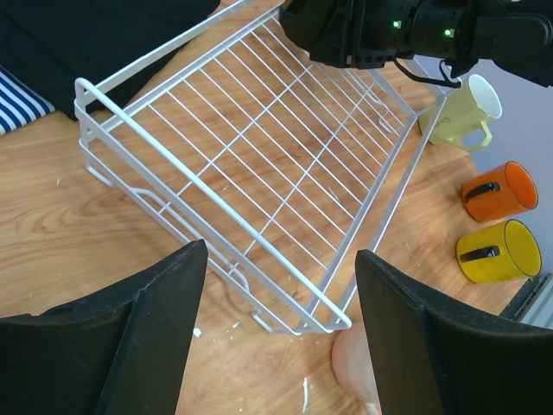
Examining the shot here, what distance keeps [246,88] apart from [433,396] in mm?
441

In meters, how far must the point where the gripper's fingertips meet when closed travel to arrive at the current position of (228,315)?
0.223

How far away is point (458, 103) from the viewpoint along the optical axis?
538 mm

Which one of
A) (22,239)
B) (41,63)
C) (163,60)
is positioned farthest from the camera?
(163,60)

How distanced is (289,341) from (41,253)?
253 mm

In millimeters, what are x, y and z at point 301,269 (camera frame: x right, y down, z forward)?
(23, 70, 404)

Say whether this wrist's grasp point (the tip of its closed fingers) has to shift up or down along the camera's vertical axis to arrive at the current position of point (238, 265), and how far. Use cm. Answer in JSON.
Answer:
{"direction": "down", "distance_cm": 4.1}

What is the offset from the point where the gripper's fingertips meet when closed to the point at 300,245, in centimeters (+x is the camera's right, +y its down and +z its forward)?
(2.3, 2.3, 25.8)

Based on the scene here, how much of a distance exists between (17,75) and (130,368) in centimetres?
34.2

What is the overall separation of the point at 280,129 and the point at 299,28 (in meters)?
0.133

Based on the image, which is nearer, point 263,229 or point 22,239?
point 22,239

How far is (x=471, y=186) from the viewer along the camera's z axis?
1.954ft

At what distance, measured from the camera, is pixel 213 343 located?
12.99 inches

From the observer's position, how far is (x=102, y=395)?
0.071 metres

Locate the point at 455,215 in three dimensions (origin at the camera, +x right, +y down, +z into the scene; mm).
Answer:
(304, 9, 587)

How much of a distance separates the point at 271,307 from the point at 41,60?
1.089 ft

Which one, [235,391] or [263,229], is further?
[263,229]

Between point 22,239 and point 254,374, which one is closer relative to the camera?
point 22,239

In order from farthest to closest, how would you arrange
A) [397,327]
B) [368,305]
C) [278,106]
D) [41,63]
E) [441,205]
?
[441,205], [278,106], [41,63], [368,305], [397,327]

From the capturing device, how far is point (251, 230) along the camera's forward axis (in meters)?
0.230

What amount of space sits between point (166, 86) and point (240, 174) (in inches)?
4.95

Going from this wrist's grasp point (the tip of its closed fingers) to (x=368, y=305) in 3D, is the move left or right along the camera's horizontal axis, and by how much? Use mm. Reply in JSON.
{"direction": "right", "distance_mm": 33}

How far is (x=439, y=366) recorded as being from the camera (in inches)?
2.73

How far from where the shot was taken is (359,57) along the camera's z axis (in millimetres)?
391

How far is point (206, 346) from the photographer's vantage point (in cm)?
32.7

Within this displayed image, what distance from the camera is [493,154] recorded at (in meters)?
0.700

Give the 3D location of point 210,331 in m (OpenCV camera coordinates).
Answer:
(-0.071, 0.119, 0.332)
